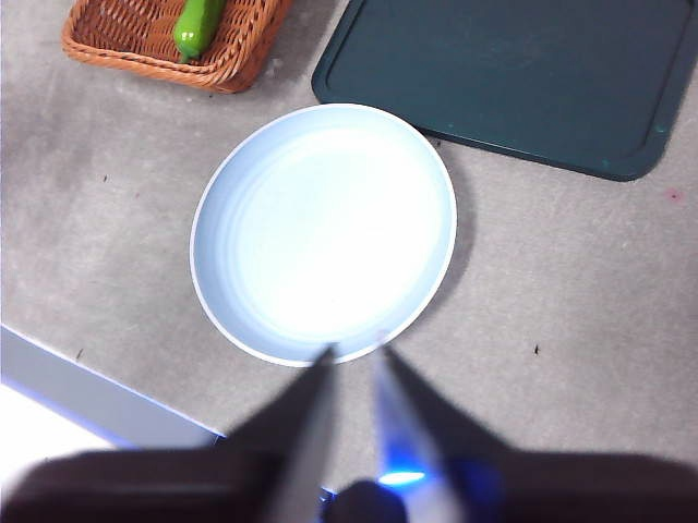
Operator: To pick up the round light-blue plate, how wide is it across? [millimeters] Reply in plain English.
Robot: The round light-blue plate is roughly 200 mm across.
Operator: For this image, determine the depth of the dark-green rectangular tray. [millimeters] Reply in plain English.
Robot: The camera sees the dark-green rectangular tray at a depth of 370 mm.
